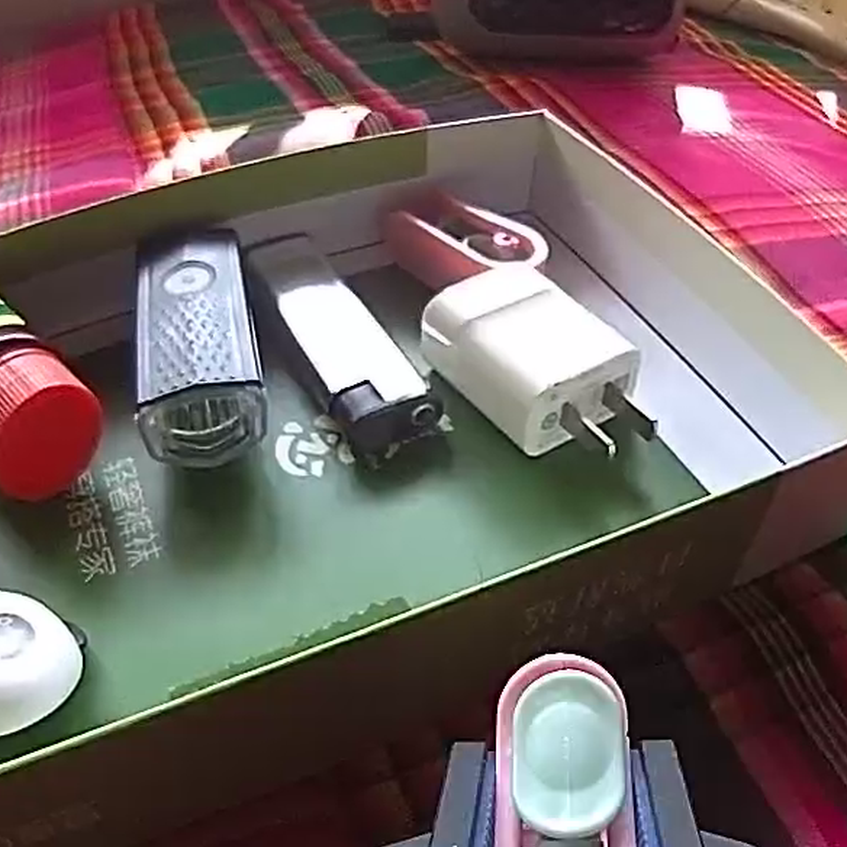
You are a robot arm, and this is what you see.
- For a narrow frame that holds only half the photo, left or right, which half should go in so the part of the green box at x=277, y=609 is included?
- left
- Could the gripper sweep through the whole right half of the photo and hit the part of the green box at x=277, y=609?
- no
